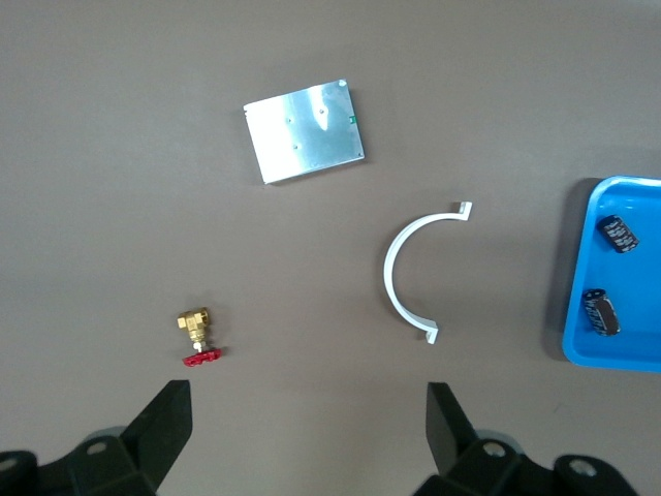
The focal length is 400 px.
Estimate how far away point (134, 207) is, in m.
0.543
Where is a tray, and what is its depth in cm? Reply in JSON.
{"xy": [630, 276], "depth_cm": 56.4}
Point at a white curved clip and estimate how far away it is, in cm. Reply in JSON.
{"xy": [420, 322], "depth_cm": 54.7}
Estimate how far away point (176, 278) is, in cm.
55.9
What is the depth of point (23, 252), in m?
0.550
